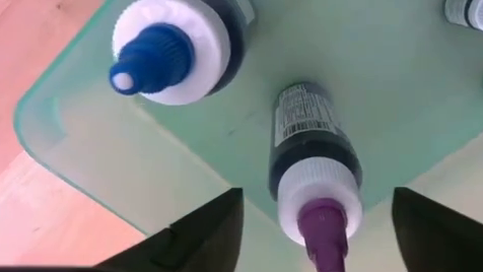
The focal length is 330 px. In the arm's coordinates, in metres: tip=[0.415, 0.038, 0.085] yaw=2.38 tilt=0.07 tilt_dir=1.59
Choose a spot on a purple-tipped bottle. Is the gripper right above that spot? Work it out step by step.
Purple-tipped bottle: pixel (313, 188)
Where the gripper would land: (318, 202)
Offset right in the image ≈ -0.003 m
Offset up in the image ≈ 0.010 m
Image right, in the arm's axes = (cos(yaw), sin(yaw)) = (cos(2.38), sin(2.38)) = (-0.724, 0.690)
Image up, in the arm's axes = (-sin(yaw), cos(yaw)) = (-0.690, -0.724)
Move = offset right × image right + offset up × image up = -0.003 × (-0.724, 0.690) + 0.010 × (-0.690, -0.724) = (-0.005, -0.009) m
New position = tip + move = (0.415, 0.038) + (-0.005, -0.009) = (0.410, 0.029) m
Length of the move = √((-0.005)² + (-0.009)²) = 0.010 m
Lined up (within 0.02 m)? 0.010 < 0.02, so yes
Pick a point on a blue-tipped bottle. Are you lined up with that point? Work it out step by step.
Blue-tipped bottle: pixel (168, 41)
Where the gripper would land: (318, 202)
Offset right in the image ≈ -0.037 m
Offset up in the image ≈ 0.053 m
Image right, in the arm's axes = (cos(yaw), sin(yaw)) = (cos(2.38), sin(2.38)) = (-0.724, 0.690)
Image up, in the arm's axes = (-sin(yaw), cos(yaw)) = (-0.690, -0.724)
Move = offset right × image right + offset up × image up = -0.037 × (-0.724, 0.690) + 0.053 × (-0.690, -0.724) = (-0.010, -0.064) m
New position = tip + move = (0.415, 0.038) + (-0.010, -0.064) = (0.405, -0.026) m
Length of the move = √((-0.010)² + (-0.064)²) = 0.065 m
Lined up (within 0.02 m)? 0.065 ≥ 0.02, so no
